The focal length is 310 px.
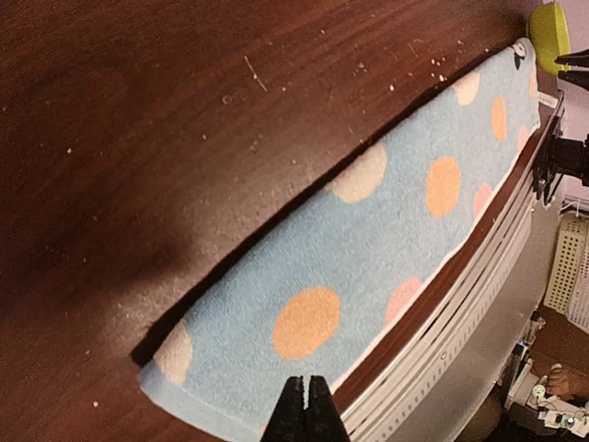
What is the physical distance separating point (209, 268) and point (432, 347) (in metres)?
0.259

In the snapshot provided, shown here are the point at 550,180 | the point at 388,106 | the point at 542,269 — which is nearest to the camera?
the point at 388,106

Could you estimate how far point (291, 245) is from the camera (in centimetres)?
14.6

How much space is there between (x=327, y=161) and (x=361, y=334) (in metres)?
0.114

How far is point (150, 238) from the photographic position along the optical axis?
115mm

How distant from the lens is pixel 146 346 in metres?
0.123

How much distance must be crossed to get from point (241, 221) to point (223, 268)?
2.3 centimetres

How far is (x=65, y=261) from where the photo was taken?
0.315 feet

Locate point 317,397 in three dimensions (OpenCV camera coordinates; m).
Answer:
(0.004, 0.046, 0.078)

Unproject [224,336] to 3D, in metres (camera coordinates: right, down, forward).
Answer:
(-0.036, 0.049, 0.136)

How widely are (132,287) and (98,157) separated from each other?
5.5cm

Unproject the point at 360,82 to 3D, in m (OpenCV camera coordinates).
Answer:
(0.032, -0.081, 0.155)

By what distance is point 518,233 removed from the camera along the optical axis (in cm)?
36.6

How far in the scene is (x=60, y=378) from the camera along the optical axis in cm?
10.0

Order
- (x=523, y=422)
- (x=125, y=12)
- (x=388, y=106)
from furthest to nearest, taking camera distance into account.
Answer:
1. (x=523, y=422)
2. (x=388, y=106)
3. (x=125, y=12)

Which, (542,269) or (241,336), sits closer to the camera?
(241,336)

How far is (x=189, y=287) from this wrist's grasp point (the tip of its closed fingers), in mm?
69

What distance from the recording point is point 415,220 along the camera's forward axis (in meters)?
0.197

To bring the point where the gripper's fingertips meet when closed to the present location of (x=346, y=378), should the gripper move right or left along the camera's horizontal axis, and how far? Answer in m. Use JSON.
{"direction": "right", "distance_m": 0.033}

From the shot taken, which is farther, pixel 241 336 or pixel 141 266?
pixel 241 336

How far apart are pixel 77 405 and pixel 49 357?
31 millimetres

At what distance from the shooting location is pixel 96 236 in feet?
0.333

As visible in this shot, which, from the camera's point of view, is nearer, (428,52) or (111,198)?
(111,198)

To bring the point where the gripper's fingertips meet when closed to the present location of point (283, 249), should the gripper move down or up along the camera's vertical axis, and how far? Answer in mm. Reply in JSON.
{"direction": "up", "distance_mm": 44}

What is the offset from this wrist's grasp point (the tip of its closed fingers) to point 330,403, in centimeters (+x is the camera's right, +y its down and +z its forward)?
(0.7, -0.6, -1.8)

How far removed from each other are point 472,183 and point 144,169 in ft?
0.800

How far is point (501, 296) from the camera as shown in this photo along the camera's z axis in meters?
0.393
